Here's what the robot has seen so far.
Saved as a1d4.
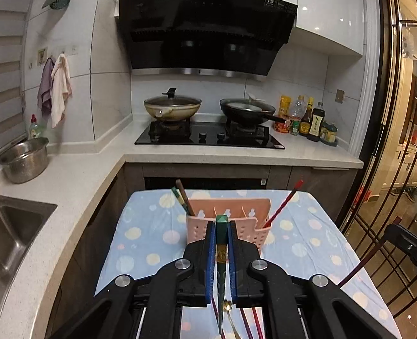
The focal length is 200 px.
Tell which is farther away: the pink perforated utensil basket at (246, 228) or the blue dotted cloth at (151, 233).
the blue dotted cloth

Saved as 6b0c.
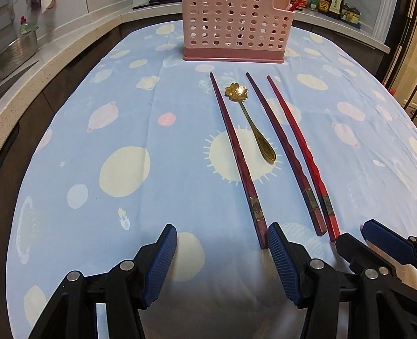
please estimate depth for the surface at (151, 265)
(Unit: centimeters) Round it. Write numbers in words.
eight centimetres

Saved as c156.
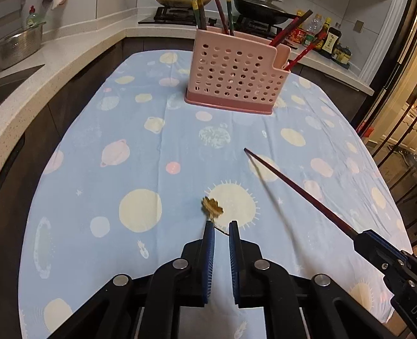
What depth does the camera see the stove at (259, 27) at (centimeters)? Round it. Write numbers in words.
eighty-three centimetres

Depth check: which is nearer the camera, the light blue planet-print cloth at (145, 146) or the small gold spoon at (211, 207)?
the small gold spoon

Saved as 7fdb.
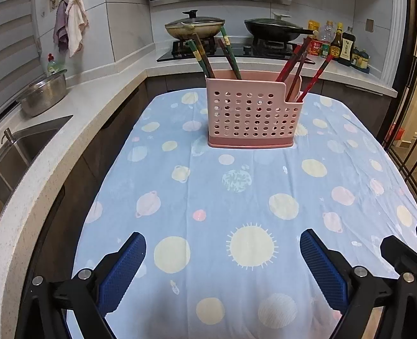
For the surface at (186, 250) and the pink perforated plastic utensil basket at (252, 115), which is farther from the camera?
the pink perforated plastic utensil basket at (252, 115)

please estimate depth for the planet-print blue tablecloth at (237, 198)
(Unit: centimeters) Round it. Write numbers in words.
thirty-one centimetres

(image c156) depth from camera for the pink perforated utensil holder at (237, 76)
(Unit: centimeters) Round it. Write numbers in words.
thirty-two centimetres

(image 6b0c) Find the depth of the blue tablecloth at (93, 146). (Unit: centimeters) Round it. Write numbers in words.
eighteen centimetres

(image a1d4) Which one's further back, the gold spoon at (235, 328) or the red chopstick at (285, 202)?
the red chopstick

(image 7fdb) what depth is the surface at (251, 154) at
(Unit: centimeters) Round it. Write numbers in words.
thirty-eight centimetres

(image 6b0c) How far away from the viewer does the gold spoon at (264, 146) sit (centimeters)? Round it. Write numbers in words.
eighteen centimetres

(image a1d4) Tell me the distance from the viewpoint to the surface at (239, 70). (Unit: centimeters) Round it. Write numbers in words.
one hundred thirteen centimetres

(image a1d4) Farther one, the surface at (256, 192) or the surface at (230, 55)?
the surface at (230, 55)

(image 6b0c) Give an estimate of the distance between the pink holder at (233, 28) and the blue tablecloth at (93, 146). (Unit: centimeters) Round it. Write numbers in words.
twenty-six centimetres

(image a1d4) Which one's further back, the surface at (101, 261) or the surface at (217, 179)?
the surface at (217, 179)

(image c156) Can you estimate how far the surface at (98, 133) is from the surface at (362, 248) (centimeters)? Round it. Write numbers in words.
thirty-six centimetres

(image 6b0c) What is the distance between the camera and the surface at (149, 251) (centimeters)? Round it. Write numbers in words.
nine centimetres

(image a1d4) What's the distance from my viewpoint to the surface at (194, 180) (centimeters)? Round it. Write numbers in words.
ninety centimetres

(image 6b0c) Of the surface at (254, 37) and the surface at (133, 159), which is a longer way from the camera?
the surface at (254, 37)

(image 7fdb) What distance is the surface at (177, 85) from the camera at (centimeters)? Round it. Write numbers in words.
seventy-nine centimetres

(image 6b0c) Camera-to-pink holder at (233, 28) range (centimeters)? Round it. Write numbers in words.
twenty-five centimetres

